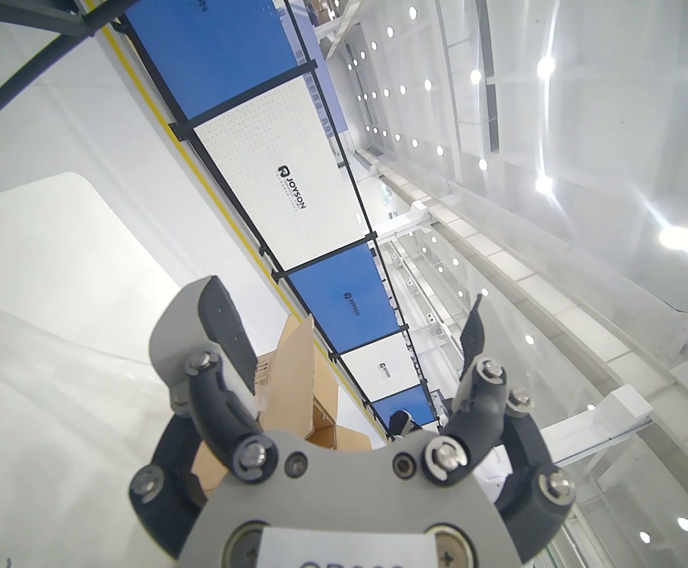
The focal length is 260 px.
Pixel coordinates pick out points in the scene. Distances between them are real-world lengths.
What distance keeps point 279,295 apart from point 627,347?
797.7cm

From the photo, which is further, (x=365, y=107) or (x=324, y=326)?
(x=365, y=107)

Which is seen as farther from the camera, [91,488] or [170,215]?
[170,215]

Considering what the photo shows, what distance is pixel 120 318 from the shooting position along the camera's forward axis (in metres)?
0.399

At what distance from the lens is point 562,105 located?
5.238m

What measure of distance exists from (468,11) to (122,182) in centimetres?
923.3

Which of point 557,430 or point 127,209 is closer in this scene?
point 127,209

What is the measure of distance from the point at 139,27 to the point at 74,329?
2431mm

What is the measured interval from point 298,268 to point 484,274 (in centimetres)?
764.3

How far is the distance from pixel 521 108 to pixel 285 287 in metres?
7.364

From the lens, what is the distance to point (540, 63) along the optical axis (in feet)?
16.998

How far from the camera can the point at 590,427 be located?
17.370 ft

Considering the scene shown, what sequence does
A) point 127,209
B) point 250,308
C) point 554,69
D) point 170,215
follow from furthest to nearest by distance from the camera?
point 554,69
point 250,308
point 170,215
point 127,209

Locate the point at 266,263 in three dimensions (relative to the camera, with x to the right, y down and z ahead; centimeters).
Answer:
(-86.7, -21.3, 265.5)

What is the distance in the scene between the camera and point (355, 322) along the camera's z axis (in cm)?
326.3

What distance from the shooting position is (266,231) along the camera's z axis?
2492mm

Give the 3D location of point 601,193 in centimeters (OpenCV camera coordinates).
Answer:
(546.6, -198.8, 524.7)

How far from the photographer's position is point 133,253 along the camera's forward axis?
467 millimetres

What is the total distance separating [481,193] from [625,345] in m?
5.696

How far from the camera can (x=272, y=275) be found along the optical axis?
268.5 centimetres

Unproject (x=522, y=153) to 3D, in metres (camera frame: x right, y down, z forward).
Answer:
(4.494, -3.438, 6.536)

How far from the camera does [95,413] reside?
12.40 inches

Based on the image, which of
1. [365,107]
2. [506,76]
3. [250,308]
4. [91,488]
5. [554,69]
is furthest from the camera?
[365,107]
